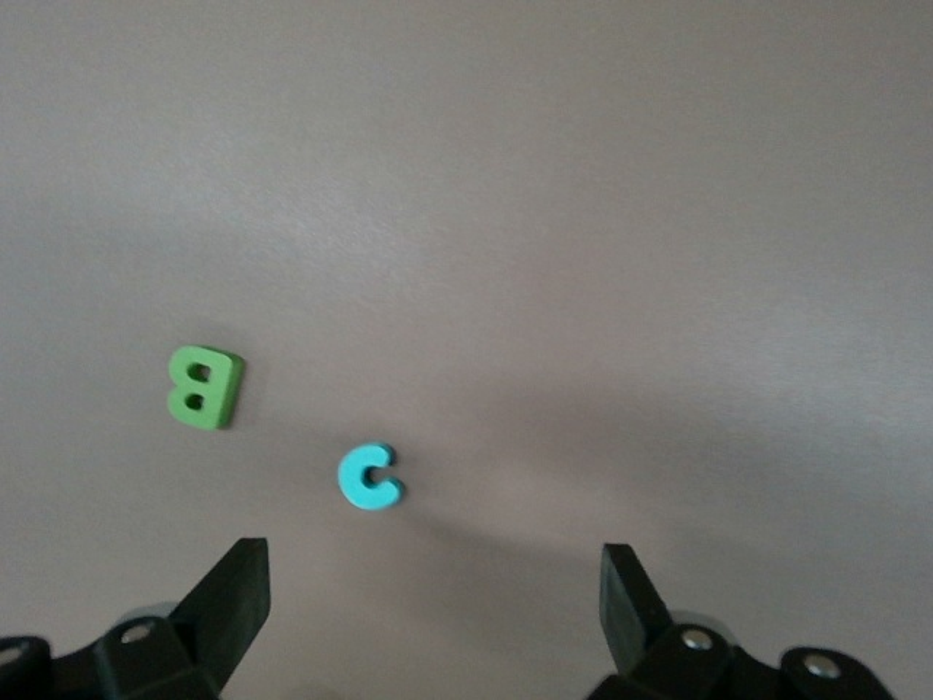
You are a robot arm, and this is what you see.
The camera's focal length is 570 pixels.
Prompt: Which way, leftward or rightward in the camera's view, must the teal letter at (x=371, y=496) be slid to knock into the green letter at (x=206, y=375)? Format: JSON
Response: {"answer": "leftward"}

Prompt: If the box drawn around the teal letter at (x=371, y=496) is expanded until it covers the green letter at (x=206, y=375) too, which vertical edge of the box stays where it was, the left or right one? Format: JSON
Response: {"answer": "right"}

